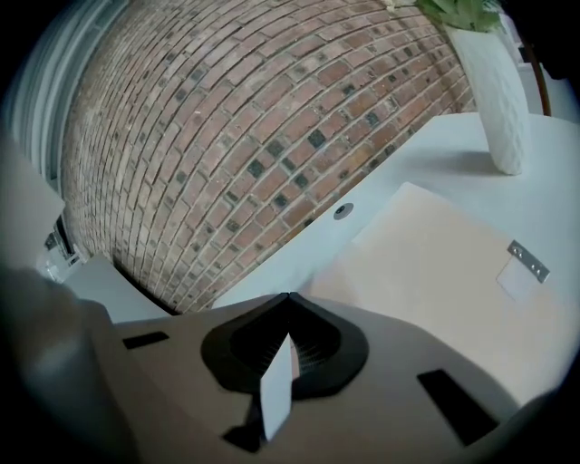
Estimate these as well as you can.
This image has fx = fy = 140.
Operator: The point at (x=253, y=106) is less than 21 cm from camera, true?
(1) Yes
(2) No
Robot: 2
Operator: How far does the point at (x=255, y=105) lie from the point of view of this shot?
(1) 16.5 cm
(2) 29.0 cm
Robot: 2
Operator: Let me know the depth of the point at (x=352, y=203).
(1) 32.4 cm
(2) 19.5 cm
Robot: 1
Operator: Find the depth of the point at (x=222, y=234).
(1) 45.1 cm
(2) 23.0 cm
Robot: 1
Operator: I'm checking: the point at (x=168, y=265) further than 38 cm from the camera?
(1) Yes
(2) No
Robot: 1
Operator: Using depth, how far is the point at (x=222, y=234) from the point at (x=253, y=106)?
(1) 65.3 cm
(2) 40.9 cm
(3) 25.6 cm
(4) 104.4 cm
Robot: 2
